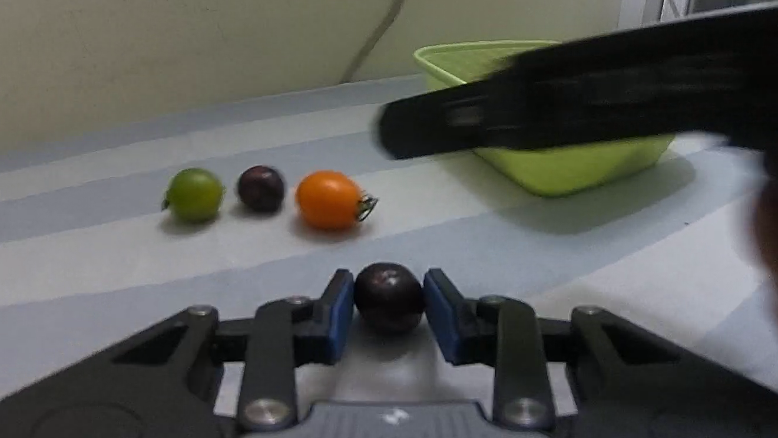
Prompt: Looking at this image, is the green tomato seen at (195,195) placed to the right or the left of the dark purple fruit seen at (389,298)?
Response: left

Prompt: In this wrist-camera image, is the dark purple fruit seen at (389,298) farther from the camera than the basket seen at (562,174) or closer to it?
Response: closer

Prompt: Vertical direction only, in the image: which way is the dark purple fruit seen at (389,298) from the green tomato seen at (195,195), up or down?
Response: down

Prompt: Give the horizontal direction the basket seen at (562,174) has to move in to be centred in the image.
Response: left

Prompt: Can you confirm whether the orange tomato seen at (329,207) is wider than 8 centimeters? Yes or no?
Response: no

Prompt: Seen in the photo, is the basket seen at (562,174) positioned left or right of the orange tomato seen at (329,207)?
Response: right

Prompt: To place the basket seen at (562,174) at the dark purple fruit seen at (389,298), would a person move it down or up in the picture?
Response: down

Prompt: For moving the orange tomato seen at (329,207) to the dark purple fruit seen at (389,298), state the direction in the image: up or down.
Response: down

